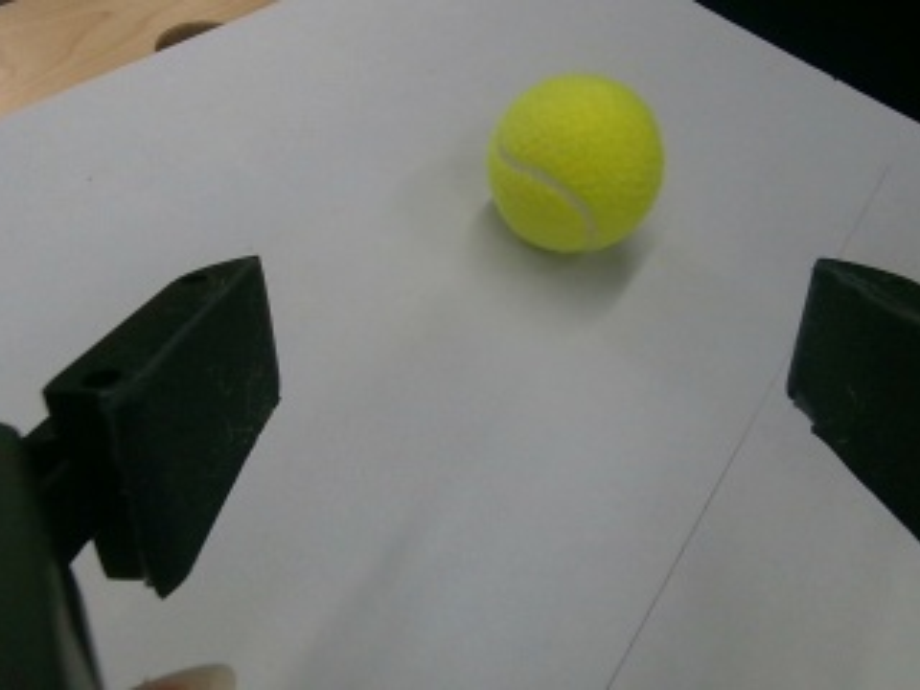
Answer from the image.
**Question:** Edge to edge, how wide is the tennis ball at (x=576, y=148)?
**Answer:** A grasp on the tennis ball at (x=576, y=148) requires a jaw opening of about 2.5 inches.

